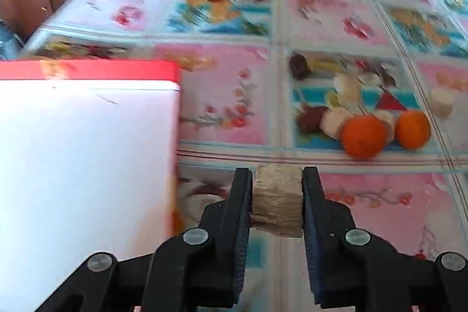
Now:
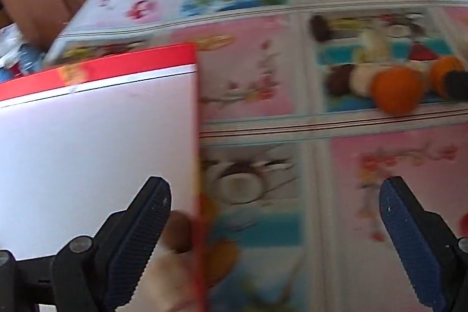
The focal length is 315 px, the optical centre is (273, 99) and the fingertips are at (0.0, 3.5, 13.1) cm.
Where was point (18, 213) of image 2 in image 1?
out of view
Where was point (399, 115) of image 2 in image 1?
[363, 159]
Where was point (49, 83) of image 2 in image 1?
[28, 74]
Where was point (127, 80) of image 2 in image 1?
[107, 86]
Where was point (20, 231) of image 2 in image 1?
out of view
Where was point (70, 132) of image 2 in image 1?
[45, 128]
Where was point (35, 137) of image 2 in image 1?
[8, 127]
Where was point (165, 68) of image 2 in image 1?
[147, 82]
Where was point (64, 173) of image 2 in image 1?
[36, 169]
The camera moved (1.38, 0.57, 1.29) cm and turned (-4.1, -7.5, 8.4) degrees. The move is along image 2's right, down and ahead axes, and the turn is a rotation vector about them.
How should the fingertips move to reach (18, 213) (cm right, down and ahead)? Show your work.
Same point in image 1: out of view, so can't triangulate
Estimated depth ≈ 16.7 cm
Right of the camera ≈ -19.3 cm
Down from the camera ≈ 8.6 cm
Offset = (right, down, depth) - fingertips = (-19.3, 8.6, 16.7) - (0.0, 3.5, 13.1) = (-19.3, 5.1, 3.6) cm
If I closed now, would that point be between the fingertips? no
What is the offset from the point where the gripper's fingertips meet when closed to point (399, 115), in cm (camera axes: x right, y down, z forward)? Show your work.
Same point in image 1: (363, 159)
Lens distortion: too large to triangulate
Estimated depth ≈ 21.0 cm
Right of the camera ≈ 8.9 cm
Down from the camera ≈ 1.1 cm
Offset = (right, down, depth) - fingertips = (8.9, 1.1, 21.0) - (0.0, 3.5, 13.1) = (8.9, -2.4, 7.9) cm
If I closed now, would that point be between the fingertips? no
